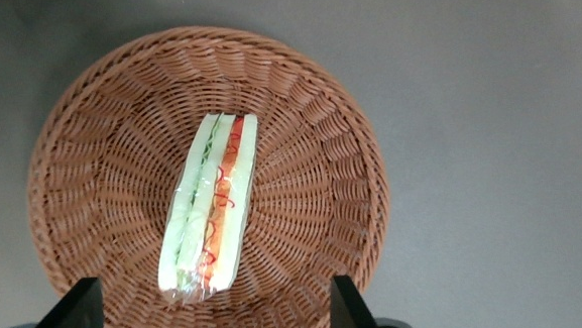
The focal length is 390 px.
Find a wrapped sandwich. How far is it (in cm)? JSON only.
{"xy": [211, 208], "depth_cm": 27.7}
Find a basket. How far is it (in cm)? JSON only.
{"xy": [330, 159], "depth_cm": 35.6}
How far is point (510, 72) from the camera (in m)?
0.37
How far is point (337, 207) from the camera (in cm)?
36.1
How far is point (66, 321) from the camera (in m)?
0.12
